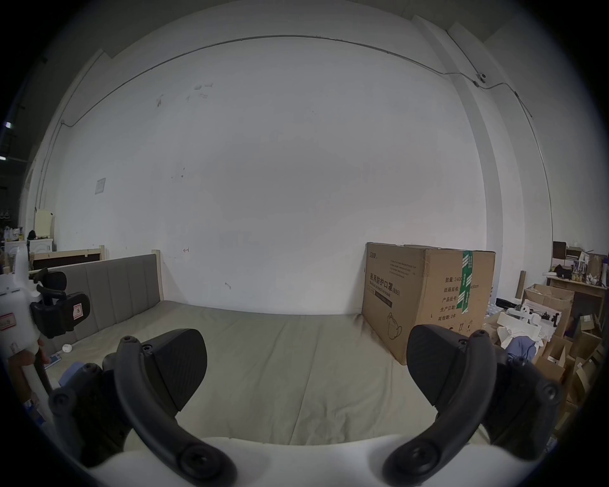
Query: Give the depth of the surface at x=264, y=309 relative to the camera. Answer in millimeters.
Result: Roughly 1154 mm from the viewpoint.
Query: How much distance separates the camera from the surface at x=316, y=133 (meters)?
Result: 1.122 m, roughly.
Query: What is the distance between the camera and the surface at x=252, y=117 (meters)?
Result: That's 1.103 m.
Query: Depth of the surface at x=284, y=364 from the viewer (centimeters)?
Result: 61.6 cm, roughly.
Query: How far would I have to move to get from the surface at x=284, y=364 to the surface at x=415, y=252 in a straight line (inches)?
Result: Roughly 26.9 in in a straight line.
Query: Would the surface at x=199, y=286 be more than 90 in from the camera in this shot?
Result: no
